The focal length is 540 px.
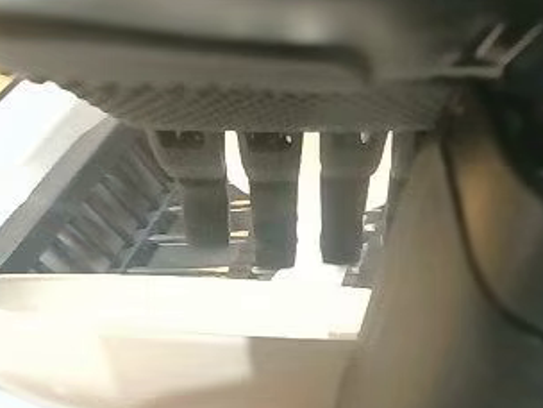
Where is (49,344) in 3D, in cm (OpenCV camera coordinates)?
(-3.7, 2.4, 9.4)

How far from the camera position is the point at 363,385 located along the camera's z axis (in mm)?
72

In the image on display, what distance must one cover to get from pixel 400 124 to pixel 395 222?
1.3cm

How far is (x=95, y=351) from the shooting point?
0.093 metres

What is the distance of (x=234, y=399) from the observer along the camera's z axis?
0.090 metres

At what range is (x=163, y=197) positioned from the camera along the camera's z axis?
0.411 meters

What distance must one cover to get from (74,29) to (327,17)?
2.6 cm

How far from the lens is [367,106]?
0.226ft

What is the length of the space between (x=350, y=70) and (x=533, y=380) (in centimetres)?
3.8

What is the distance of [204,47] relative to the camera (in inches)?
2.48

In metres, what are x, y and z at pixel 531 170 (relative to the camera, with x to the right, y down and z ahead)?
(0.024, -0.003, 0.049)

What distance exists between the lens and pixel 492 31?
0.184ft

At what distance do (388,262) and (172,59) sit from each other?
0.113 feet

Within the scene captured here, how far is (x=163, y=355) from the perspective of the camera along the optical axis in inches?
3.58

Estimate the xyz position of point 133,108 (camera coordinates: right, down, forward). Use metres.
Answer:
(-0.019, -0.013, 0.079)

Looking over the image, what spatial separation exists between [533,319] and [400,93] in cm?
3.0

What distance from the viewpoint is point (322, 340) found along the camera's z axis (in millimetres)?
83
